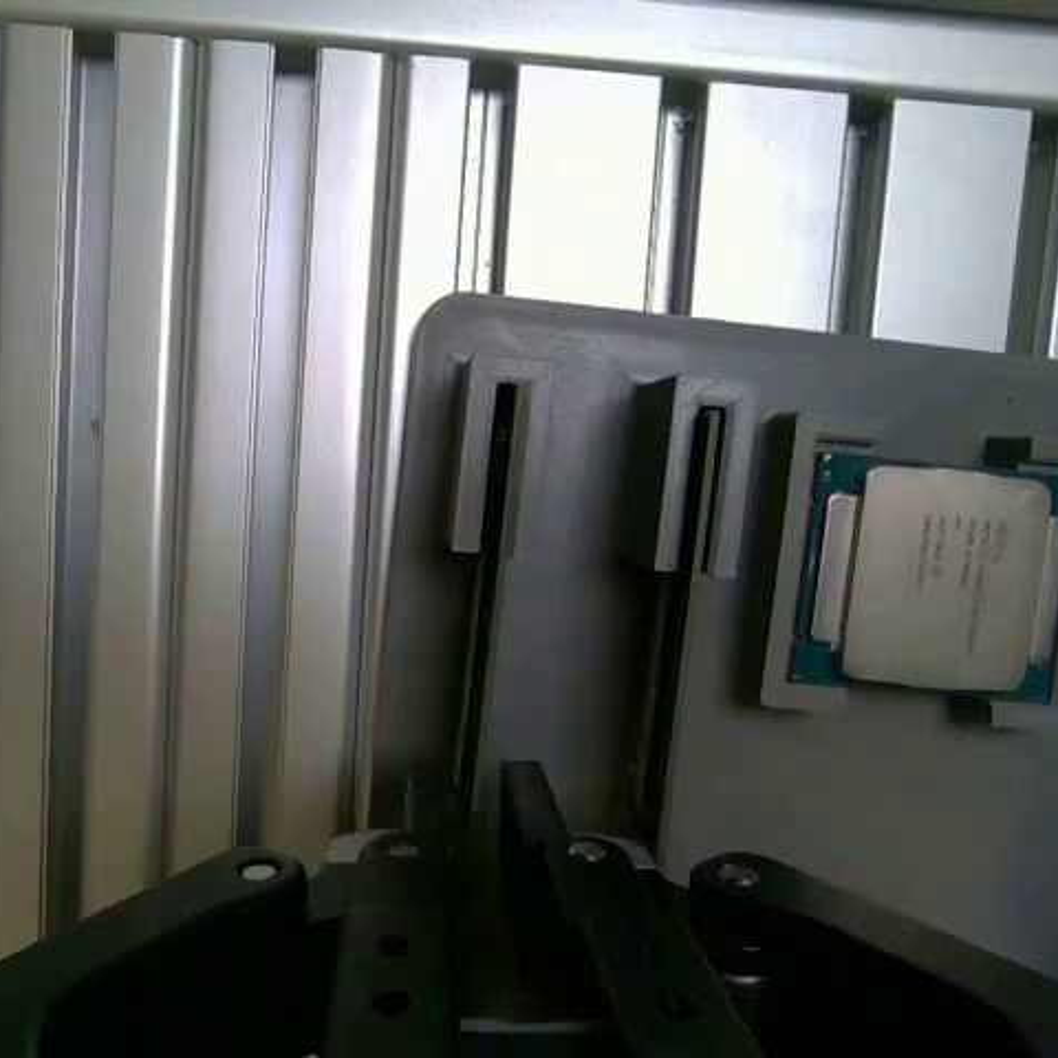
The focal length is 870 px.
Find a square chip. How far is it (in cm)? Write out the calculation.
Location: (933, 563)
Edges: (926, 688), (945, 468)
Size in the image = sqrt((945 - 926)^2 + (688 - 468)^2) = 221 px
Actual size: about 4.2 cm
Distance from the camera = focal length * actual size / size in the image = 870 * 4.2 / 221 = 16.5 cm
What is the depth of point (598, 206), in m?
0.179
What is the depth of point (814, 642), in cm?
16.7
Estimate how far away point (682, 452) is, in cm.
15.2
